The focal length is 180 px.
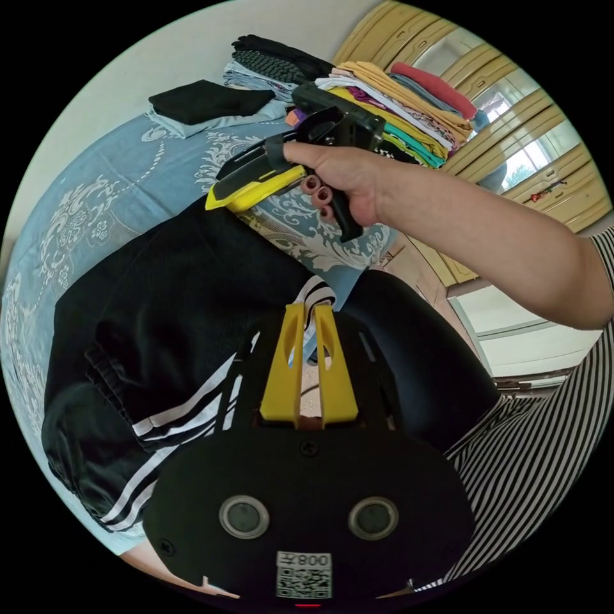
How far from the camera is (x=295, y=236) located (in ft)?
1.133

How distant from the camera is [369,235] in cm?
41.5

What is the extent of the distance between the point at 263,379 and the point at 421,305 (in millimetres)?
359

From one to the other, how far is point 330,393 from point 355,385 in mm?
11

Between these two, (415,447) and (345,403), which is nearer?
(415,447)

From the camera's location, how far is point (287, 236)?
339 mm

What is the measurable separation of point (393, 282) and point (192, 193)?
0.487m

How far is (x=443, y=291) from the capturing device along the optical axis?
1.784m

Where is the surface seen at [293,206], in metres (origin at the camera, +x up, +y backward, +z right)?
(0.242, -0.363, -0.040)

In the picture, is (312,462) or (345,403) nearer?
(312,462)

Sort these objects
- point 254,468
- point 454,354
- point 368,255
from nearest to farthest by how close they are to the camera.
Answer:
point 254,468, point 454,354, point 368,255

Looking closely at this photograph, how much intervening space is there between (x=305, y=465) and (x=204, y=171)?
0.540 meters

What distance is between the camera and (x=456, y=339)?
0.287 metres

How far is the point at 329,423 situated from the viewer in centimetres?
6.2

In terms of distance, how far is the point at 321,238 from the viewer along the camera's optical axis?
1.199 feet

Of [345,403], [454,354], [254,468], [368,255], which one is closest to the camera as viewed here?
[254,468]

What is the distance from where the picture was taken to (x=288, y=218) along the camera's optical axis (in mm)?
351

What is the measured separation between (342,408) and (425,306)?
13.86 inches

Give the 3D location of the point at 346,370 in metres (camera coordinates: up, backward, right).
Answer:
(-0.026, -0.079, 0.016)

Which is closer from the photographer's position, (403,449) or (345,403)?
(403,449)

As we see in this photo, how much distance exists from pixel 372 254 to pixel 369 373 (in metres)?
0.396

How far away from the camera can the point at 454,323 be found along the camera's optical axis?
1.747 metres

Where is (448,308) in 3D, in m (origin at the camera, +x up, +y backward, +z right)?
(0.061, -1.766, 1.631)
